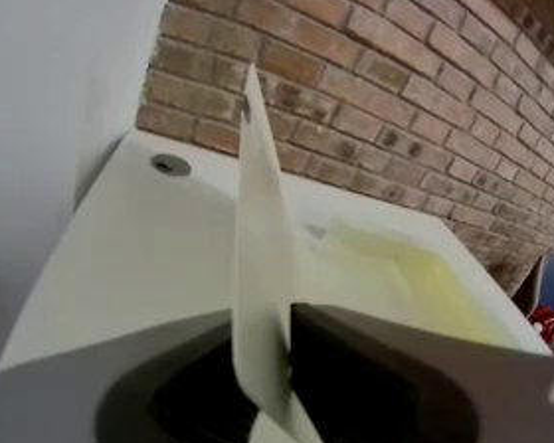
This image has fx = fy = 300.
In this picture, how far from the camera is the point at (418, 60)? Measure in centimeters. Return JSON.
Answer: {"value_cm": 50.7}
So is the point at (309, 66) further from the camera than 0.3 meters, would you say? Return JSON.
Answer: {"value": true}
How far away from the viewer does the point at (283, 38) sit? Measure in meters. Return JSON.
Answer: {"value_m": 0.444}
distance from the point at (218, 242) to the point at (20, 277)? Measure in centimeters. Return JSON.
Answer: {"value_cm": 35.9}
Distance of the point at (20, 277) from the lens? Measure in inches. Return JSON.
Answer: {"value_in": 16.2}
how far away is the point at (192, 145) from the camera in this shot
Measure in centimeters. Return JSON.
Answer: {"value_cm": 53.9}
